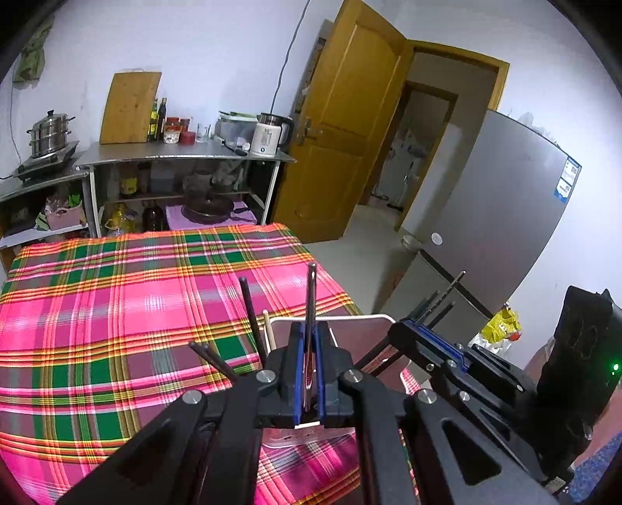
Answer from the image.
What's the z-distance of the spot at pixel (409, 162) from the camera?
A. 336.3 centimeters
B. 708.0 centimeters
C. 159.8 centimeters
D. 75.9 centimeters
A
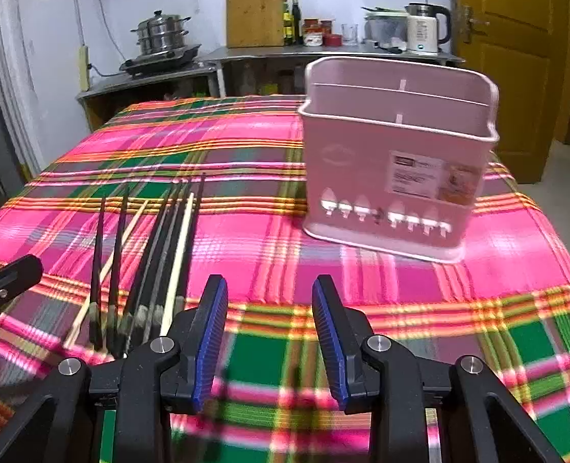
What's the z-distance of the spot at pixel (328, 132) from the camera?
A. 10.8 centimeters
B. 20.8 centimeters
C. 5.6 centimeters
B
